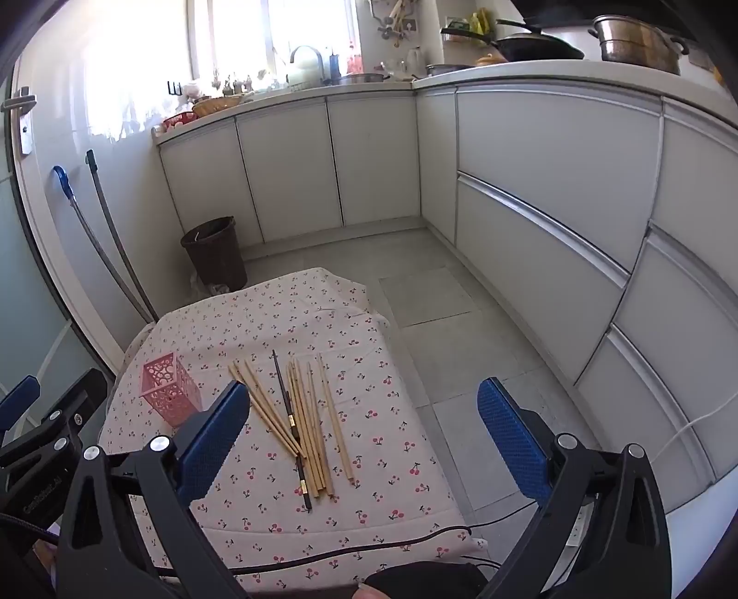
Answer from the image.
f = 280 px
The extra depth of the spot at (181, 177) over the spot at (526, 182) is 0.452 m.
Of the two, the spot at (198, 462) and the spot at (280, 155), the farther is the spot at (280, 155).
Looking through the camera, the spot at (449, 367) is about 0.763 m away.
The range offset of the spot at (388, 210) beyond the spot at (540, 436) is 1.306 m.
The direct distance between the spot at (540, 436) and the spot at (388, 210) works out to 1.407 m.
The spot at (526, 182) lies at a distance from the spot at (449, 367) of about 0.543 m.
